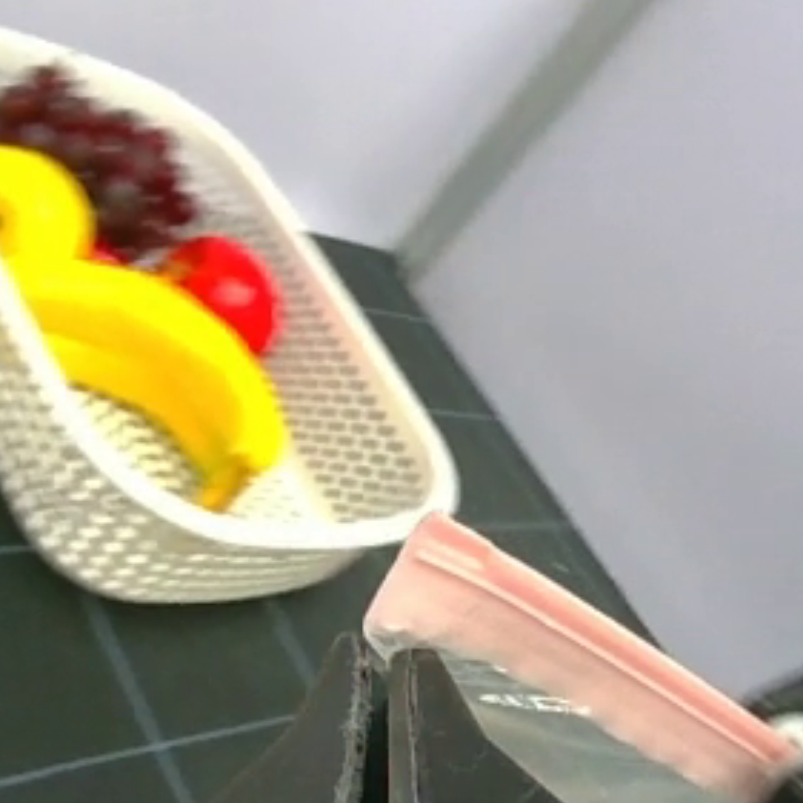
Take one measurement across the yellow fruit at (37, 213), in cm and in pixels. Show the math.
True size ~ 6.1 cm
Opposite edges: (1, 147), (60, 255)
Apparent size = sqrt((60 - 1)**2 + (255 - 147)**2) = 123 px
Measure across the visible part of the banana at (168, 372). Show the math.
True size ~ 14.7 cm
Opposite edges: (46, 258), (269, 467)
Apparent size = sqrt((269 - 46)**2 + (467 - 258)**2) = 306 px
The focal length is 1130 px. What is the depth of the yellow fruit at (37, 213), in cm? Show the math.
Depth = focal length * true size / apparent size = 1130 * 6.1 / 123 = 56.0 cm
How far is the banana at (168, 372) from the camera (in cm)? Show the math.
Depth = focal length * true size / apparent size = 1130 * 14.7 / 306 = 54.3 cm
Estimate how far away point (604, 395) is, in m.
0.907
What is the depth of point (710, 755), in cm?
18.5
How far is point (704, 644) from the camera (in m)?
0.856
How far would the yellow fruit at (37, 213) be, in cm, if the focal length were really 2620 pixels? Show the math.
Depth = focal length * true size / apparent size = 2620 * 6.1 / 123 = 129.9 cm
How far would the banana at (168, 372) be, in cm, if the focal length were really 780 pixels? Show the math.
Depth = focal length * true size / apparent size = 780 * 14.7 / 306 = 37.5 cm
